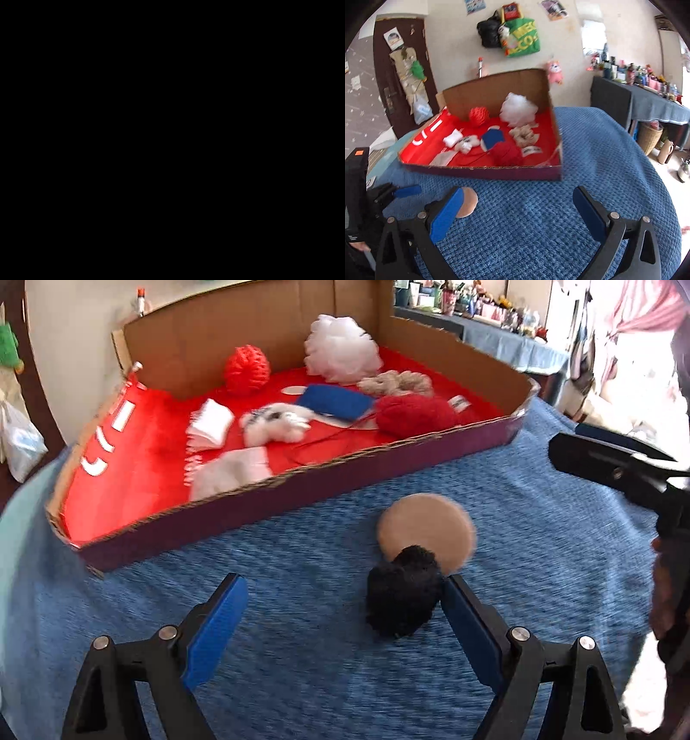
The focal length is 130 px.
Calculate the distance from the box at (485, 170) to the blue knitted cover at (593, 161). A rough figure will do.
7 inches

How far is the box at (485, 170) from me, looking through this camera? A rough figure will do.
7 inches

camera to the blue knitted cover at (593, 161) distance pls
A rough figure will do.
8 inches

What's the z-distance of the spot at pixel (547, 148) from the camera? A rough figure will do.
10 inches

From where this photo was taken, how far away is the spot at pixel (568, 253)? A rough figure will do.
4 inches

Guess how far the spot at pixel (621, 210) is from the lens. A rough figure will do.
5 inches

